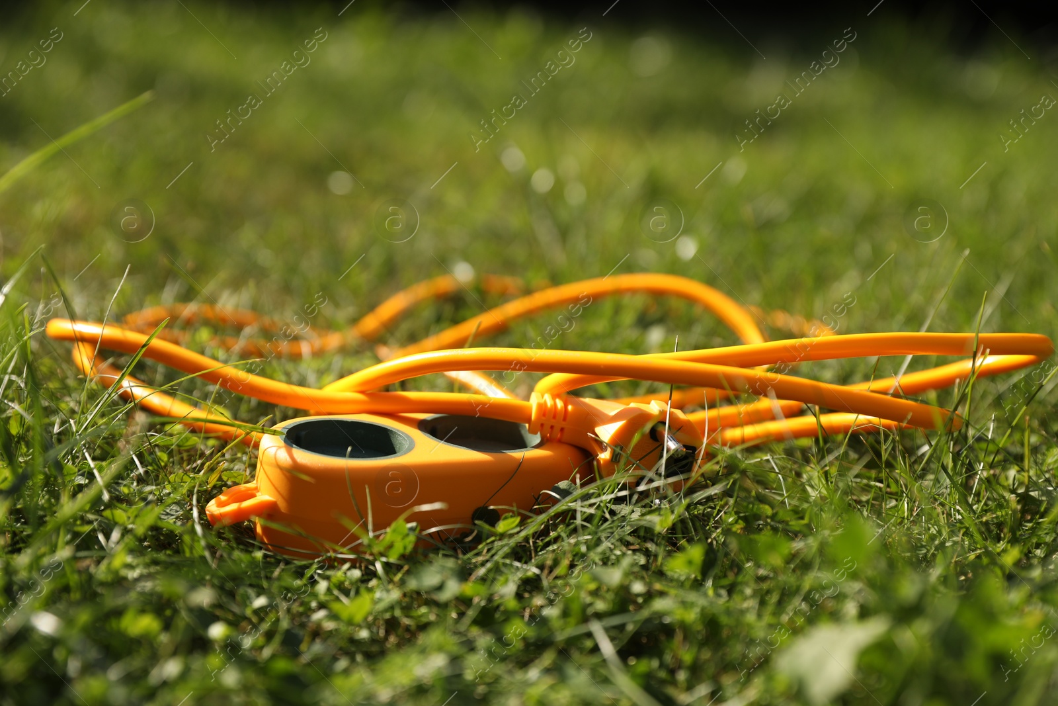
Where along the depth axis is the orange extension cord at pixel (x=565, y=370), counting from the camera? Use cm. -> 48.6cm
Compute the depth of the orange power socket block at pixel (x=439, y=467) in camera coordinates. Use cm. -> 46.5cm
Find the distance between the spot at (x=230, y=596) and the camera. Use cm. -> 43.9cm
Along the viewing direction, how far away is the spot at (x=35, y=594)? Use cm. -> 40.6cm
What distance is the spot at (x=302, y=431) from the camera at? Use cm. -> 48.0cm
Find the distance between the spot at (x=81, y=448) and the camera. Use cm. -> 48.1cm
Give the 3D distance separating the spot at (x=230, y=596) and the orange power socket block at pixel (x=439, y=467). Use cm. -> 9.7cm
